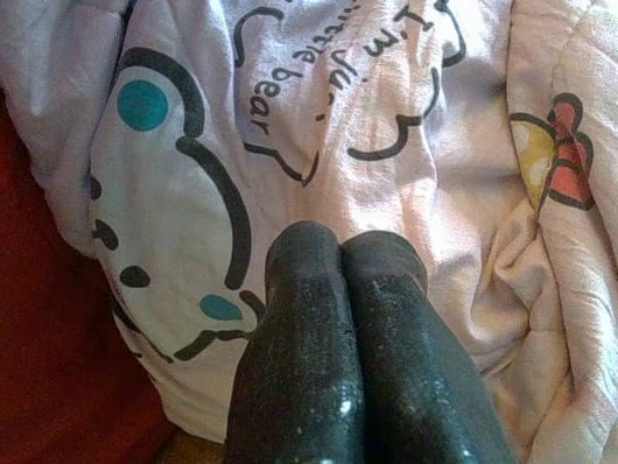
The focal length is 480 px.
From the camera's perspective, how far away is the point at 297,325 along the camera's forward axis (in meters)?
0.064

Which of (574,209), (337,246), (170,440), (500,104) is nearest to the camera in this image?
(337,246)

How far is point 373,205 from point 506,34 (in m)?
0.117

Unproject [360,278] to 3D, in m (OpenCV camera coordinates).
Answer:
(0.008, 0.007, 0.075)

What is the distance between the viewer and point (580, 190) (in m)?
0.215

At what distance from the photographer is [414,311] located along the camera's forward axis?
0.214 feet

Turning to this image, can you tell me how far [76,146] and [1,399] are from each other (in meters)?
0.208

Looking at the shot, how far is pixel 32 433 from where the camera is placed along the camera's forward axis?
0.375 m

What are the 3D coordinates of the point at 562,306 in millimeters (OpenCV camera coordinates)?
(112, 33, 208)

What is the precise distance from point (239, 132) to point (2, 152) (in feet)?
0.476

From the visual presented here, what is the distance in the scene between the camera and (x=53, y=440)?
1.305 ft

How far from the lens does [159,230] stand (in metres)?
0.273

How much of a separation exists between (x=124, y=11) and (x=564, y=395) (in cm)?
27.7

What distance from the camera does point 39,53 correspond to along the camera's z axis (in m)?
0.235

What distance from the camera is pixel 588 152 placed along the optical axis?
21.0cm

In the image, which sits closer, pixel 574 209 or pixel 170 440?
pixel 574 209

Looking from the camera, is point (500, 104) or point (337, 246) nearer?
point (337, 246)

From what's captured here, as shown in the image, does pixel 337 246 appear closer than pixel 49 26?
Yes

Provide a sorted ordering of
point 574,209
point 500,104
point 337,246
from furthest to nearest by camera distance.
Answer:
1. point 500,104
2. point 574,209
3. point 337,246

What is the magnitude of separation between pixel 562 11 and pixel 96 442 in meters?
0.502

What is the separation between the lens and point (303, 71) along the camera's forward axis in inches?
9.46

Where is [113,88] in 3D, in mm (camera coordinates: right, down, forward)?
(-103, -76, 244)

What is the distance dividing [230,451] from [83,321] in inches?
15.41
